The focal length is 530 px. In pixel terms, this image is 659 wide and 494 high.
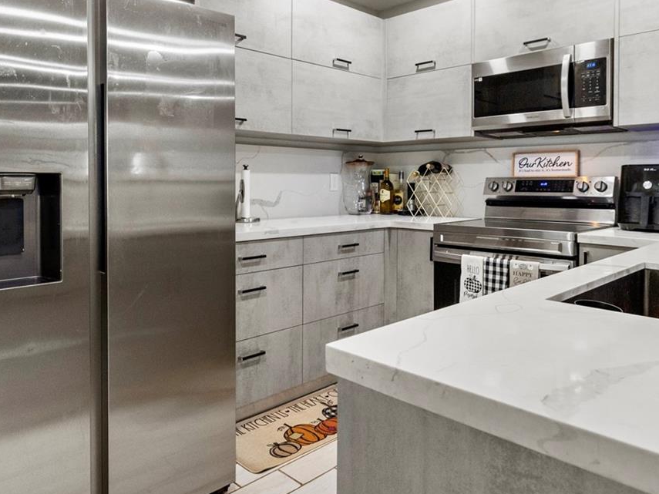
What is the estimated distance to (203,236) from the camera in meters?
1.87

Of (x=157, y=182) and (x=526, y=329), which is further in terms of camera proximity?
(x=157, y=182)

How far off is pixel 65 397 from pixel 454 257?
6.51 feet

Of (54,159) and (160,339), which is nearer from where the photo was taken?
(54,159)

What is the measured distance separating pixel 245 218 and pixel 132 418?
4.72 ft

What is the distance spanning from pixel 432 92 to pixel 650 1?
126cm

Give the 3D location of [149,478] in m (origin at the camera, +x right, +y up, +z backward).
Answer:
(-0.59, -0.75, -1.85)

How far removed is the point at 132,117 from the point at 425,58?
218 centimetres

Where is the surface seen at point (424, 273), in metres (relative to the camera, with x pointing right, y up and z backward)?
(0.56, -0.14, -3.09)

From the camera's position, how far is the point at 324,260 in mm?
2886

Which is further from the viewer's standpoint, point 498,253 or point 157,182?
point 498,253

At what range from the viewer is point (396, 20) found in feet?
11.1

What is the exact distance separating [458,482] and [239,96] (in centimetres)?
245

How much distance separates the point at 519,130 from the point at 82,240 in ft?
7.86

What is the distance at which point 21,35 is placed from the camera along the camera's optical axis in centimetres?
143

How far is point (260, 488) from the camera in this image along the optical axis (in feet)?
6.92

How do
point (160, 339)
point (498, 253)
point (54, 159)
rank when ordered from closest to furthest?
1. point (54, 159)
2. point (160, 339)
3. point (498, 253)

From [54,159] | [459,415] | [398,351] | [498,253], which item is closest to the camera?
[459,415]

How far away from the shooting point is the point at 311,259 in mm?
2819

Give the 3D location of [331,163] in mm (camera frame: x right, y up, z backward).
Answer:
(15, 613, -3754)

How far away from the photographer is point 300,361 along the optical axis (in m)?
2.84

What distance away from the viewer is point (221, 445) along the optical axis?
2.03m

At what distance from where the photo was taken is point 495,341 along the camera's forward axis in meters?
0.76
